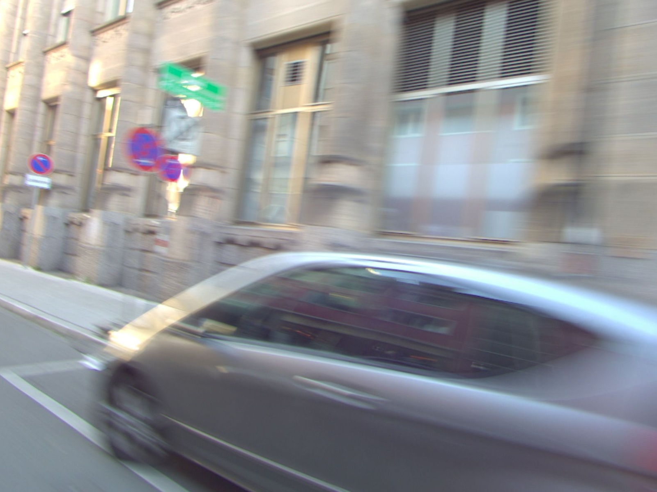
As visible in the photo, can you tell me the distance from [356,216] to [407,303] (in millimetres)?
4282

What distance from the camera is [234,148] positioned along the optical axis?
8.47 meters

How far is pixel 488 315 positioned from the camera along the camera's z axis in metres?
1.77

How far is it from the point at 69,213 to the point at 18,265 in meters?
2.46

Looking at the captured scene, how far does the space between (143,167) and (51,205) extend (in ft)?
28.1

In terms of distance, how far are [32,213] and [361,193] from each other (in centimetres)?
1246

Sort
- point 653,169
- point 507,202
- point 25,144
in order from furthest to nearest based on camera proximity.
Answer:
point 25,144
point 507,202
point 653,169

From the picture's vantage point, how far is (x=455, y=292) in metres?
1.79

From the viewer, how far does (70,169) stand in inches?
481

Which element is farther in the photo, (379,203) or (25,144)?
(25,144)

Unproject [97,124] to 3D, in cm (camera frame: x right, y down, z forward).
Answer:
(-709, -360, 1256)

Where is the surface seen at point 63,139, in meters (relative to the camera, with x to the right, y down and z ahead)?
(-7.87, -3.04, 12.13)

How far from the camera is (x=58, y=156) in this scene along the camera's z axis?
12.1 m

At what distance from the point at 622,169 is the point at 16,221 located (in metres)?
16.7

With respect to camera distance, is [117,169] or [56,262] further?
[56,262]

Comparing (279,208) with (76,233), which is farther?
(76,233)

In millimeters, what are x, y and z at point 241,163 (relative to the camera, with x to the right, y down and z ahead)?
(-1829, -1661, 8568)

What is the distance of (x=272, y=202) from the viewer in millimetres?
8417

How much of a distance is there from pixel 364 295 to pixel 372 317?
4.33 ft

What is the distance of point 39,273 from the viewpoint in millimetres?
11009

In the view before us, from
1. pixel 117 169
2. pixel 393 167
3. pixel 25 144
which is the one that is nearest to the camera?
pixel 393 167

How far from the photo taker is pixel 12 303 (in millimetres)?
7072

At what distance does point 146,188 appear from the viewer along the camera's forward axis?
34.3 ft
